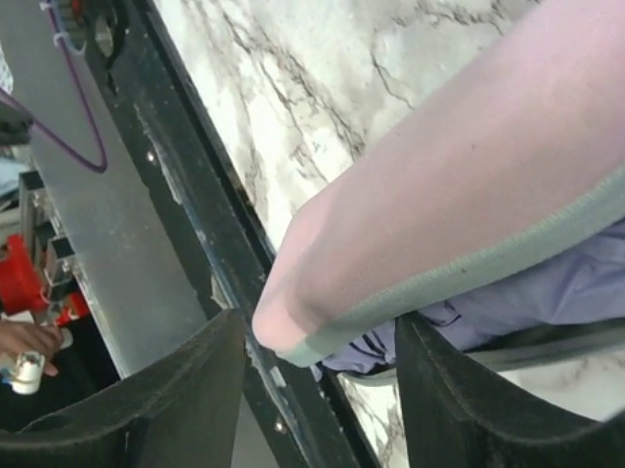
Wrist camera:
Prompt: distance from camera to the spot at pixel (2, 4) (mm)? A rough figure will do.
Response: 685 mm.

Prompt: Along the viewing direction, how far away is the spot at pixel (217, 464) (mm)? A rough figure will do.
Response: 112 mm.

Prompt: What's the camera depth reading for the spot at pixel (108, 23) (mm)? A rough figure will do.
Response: 423 mm.

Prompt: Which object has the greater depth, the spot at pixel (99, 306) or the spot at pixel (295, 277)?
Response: The spot at pixel (99, 306).

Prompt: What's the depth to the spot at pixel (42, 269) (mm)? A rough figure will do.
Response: 965 mm.

